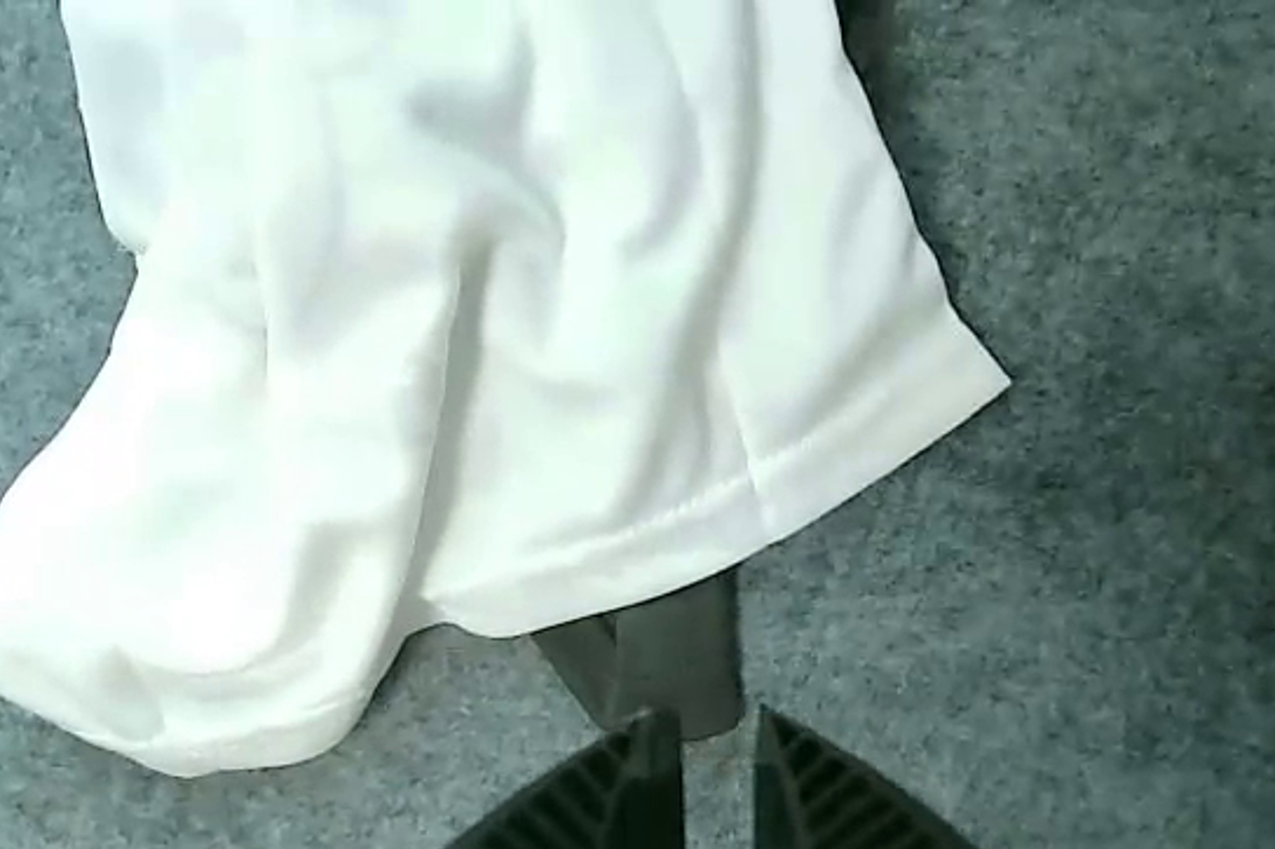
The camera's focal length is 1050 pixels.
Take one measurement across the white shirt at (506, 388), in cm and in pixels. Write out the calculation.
Physical size: about 20.5 cm
Edges: (90, 388), (1004, 388)
Apparent size = 1004 - 90 = 914 px
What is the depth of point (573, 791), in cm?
11.5
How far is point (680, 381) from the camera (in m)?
0.218
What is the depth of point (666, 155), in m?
0.205
